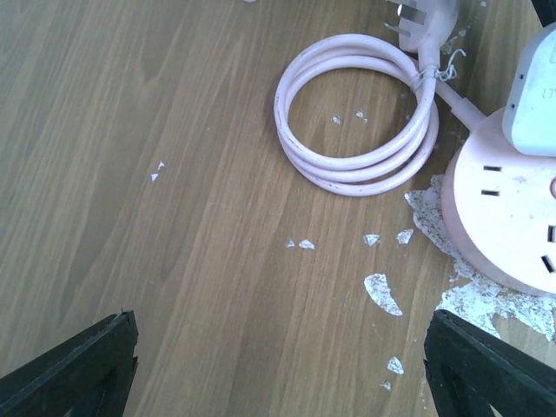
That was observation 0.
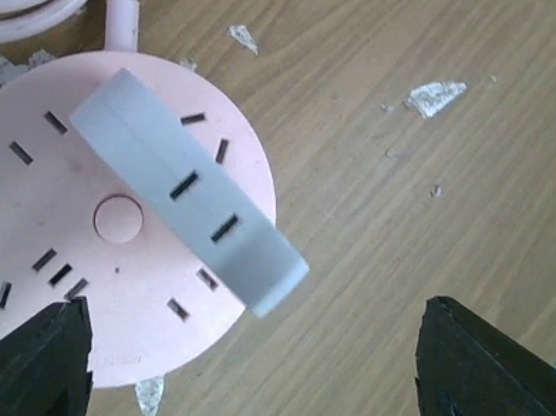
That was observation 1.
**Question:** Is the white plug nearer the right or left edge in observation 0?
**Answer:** Right

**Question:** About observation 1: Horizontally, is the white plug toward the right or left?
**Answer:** Left

